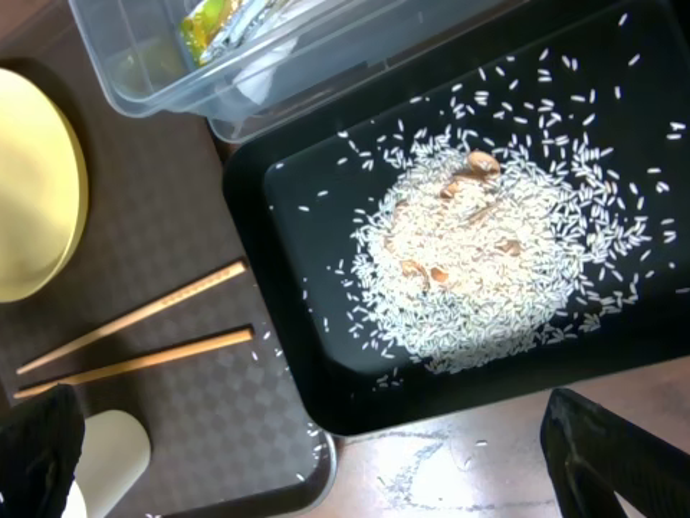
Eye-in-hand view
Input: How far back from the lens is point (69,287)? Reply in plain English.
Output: Point (69,287) sits 362 mm from the camera.
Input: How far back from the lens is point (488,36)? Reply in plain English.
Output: Point (488,36) sits 264 mm from the camera.
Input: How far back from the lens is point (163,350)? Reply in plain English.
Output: Point (163,350) sits 346 mm from the camera.
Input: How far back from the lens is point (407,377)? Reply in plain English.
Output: Point (407,377) sits 306 mm from the camera.
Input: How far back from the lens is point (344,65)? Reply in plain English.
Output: Point (344,65) sits 288 mm from the camera.
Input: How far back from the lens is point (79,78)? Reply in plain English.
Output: Point (79,78) sits 339 mm from the camera.
